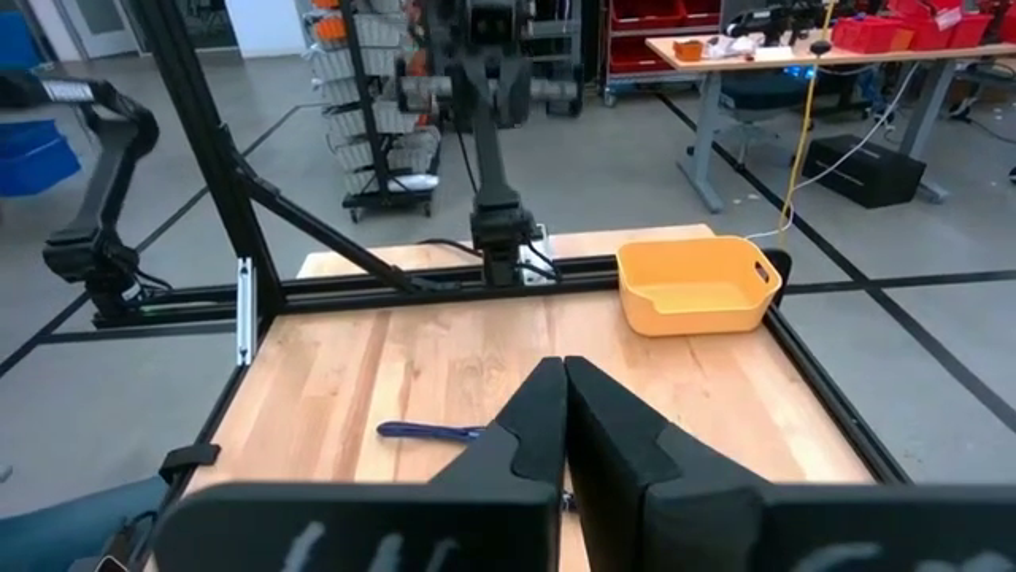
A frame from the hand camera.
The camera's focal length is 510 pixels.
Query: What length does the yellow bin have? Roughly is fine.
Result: about 21 cm
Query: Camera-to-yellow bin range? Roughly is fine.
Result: about 76 cm
